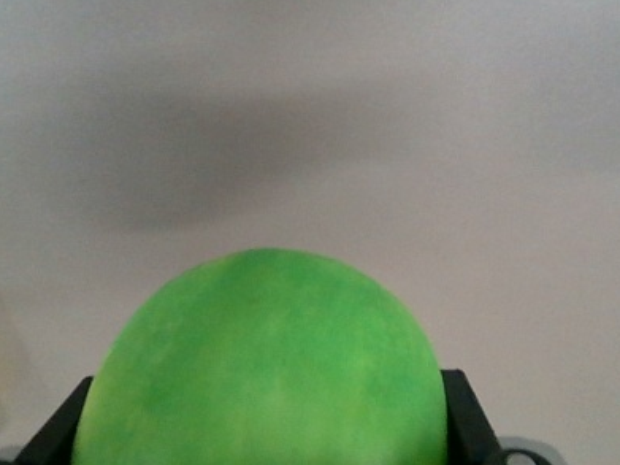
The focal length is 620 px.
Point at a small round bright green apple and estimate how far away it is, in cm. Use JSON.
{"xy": [267, 400], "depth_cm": 10.4}
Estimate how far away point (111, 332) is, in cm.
39.3
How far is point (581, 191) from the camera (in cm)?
31.2
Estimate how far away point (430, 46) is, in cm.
28.2
